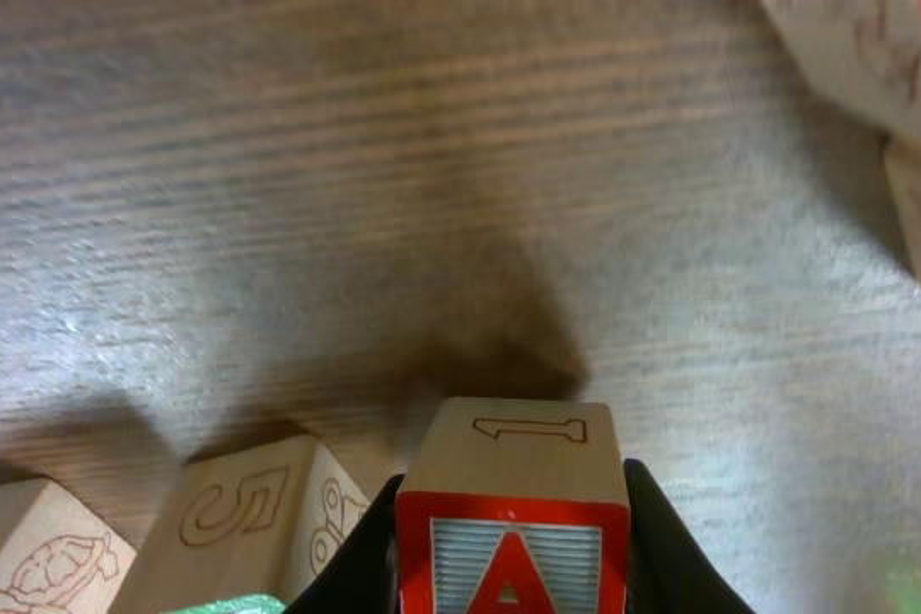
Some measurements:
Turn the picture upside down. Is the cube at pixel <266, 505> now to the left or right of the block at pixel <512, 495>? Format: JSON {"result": "right"}
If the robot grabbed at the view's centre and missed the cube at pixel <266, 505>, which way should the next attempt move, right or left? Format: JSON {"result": "left"}
